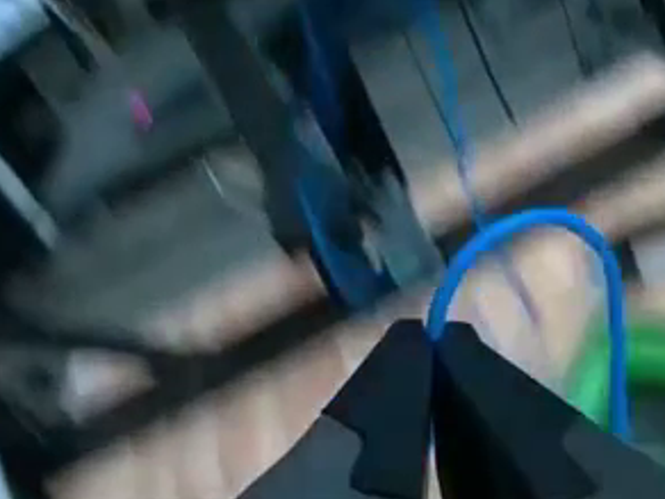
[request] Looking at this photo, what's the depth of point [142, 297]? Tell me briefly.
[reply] Point [142, 297] appears at a camera distance of 2.61 meters.
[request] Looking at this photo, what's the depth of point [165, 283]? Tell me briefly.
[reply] Point [165, 283] appears at a camera distance of 2.61 meters.
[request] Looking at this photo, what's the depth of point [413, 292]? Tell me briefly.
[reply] Point [413, 292] appears at a camera distance of 0.69 meters.
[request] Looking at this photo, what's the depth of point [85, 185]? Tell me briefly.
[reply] Point [85, 185] appears at a camera distance of 0.94 meters.
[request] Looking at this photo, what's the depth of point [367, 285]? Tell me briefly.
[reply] Point [367, 285] appears at a camera distance of 0.69 meters.
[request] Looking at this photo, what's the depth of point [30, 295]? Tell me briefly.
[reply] Point [30, 295] appears at a camera distance of 3.06 meters.
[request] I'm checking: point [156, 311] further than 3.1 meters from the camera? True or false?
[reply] false
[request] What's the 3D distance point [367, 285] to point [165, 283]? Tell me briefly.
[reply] The estimated distance from point [165, 283] to point [367, 285] is 2.01 meters.
